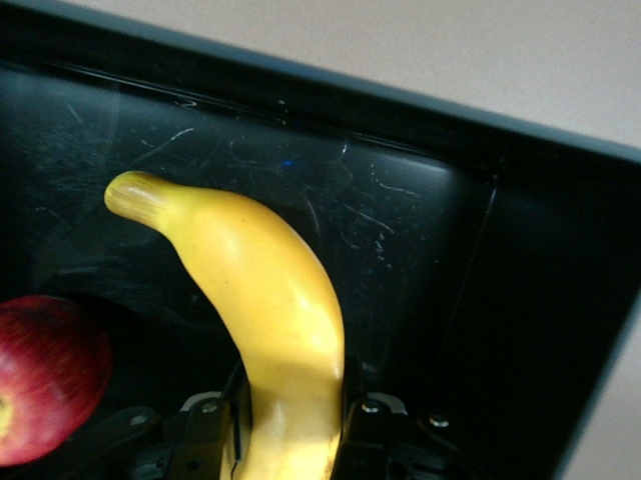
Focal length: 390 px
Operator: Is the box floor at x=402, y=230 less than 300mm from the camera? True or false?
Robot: True.
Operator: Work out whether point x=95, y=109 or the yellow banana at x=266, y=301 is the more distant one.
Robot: It would be point x=95, y=109.
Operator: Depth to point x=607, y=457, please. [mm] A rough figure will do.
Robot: Its depth is about 264mm.
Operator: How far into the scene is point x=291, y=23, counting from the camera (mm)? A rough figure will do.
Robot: It's 187mm away.
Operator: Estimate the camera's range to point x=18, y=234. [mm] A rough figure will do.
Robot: 207mm or so.
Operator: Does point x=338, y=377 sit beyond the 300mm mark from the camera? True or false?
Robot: False.
